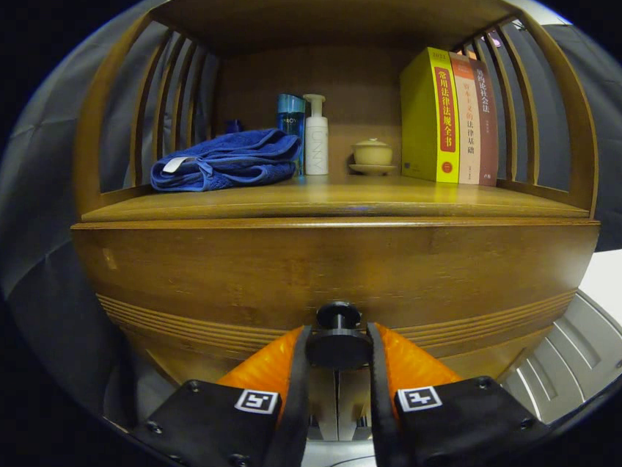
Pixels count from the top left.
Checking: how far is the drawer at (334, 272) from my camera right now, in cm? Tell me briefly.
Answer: Roughly 14.3 cm.
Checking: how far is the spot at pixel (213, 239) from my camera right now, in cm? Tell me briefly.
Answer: Roughly 14.4 cm.
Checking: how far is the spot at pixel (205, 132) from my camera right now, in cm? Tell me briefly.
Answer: Roughly 44.5 cm.
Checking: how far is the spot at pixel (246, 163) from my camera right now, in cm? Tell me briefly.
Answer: Roughly 24.9 cm.
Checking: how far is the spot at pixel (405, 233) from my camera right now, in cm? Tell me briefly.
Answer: Roughly 13.3 cm.
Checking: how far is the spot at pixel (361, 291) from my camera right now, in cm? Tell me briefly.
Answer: Roughly 14.6 cm.
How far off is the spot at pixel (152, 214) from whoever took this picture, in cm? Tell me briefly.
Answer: It's 15.8 cm away.
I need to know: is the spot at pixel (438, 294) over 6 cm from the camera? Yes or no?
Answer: Yes
